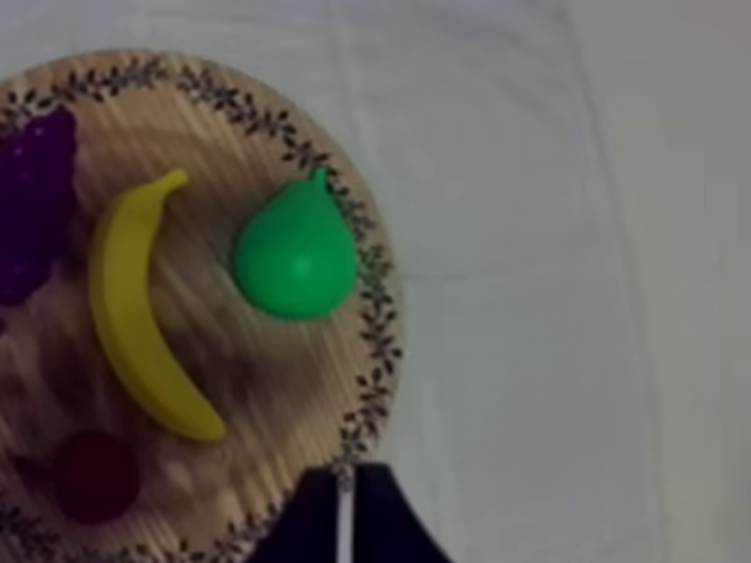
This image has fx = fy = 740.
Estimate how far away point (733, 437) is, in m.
0.48
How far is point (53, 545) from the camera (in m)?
0.35
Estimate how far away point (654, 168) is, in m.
0.50
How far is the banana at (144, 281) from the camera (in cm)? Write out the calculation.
Real size ≈ 12.3 cm
Edges: (131, 189), (166, 426)
Size in pixels = sqrt((166 - 131)^2 + (426 - 189)^2) = 240 px
Depth = focal length * real size / size in pixels = 740 * 12.3 / 240 = 37.9 cm
